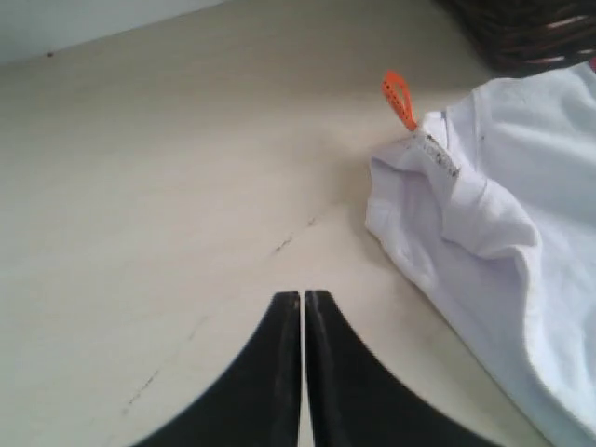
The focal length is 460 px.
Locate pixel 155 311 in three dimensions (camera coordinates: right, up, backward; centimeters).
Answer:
(-9.0, -6.9, -29.2)

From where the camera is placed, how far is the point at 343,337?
0.297 ft

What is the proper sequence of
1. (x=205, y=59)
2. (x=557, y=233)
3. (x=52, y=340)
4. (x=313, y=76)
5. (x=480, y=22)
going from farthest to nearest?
(x=205, y=59), (x=313, y=76), (x=480, y=22), (x=52, y=340), (x=557, y=233)

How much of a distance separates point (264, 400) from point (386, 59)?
1.273 feet

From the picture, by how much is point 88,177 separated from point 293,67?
0.683 ft

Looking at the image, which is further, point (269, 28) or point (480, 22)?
point (269, 28)

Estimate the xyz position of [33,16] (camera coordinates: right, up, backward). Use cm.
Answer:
(-29.1, 20.7, -51.3)

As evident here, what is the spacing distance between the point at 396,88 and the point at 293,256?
0.618 ft

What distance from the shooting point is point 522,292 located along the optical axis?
22.2cm

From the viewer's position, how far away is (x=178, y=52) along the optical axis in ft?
1.618

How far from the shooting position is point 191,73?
0.463 m

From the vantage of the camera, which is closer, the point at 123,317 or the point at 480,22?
the point at 123,317

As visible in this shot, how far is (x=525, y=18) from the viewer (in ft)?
1.069

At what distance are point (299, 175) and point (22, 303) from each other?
0.693 ft

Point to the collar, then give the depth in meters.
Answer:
(439, 163), 0.273 meters

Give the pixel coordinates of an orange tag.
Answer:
(398,98)

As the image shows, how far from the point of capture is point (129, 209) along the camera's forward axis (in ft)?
1.167

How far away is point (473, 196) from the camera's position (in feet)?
0.833

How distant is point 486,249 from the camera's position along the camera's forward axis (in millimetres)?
247
